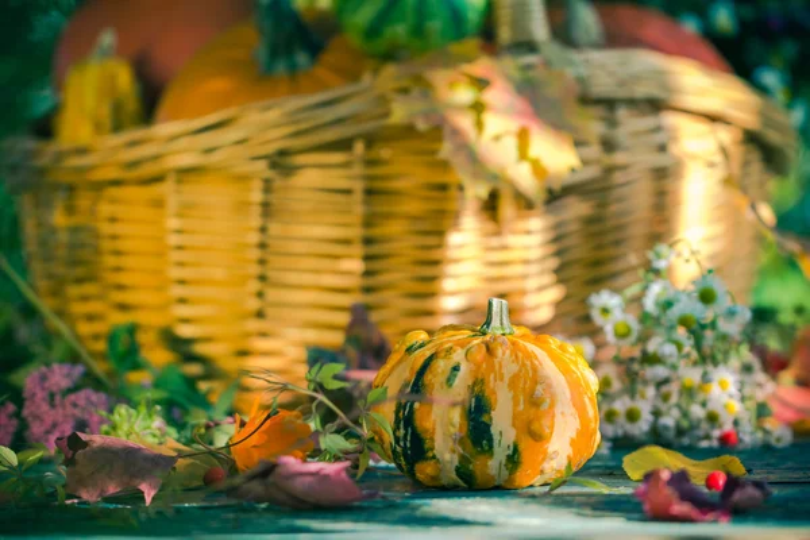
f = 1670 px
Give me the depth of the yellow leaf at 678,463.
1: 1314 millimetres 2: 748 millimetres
2
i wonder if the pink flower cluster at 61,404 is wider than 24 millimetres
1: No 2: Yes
2
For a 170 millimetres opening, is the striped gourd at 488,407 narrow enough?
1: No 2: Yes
2
